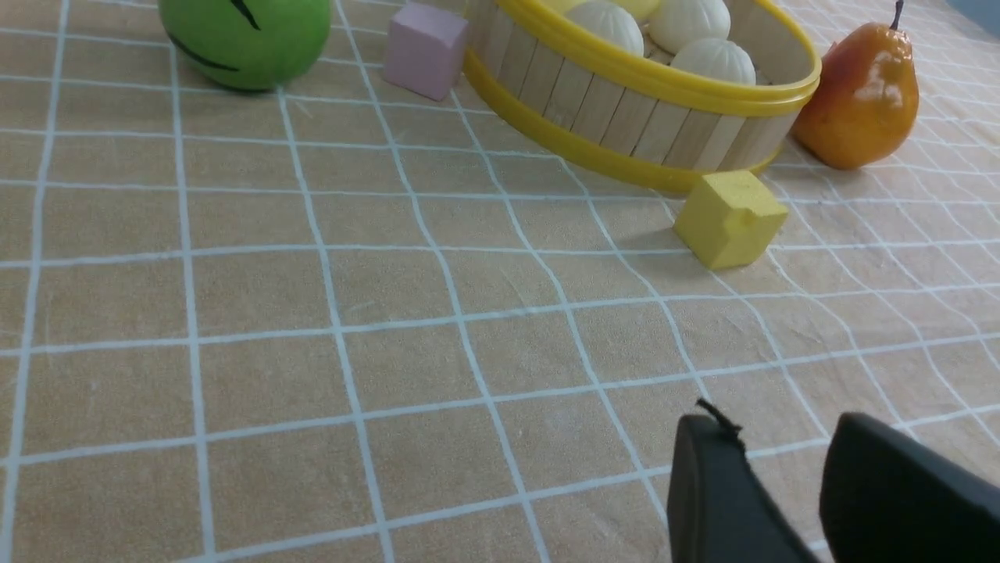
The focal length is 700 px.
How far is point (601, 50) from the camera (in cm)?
34.8
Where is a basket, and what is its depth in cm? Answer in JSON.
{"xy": [658, 126], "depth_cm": 36.4}
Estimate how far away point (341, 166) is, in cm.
32.3
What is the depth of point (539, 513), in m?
0.23
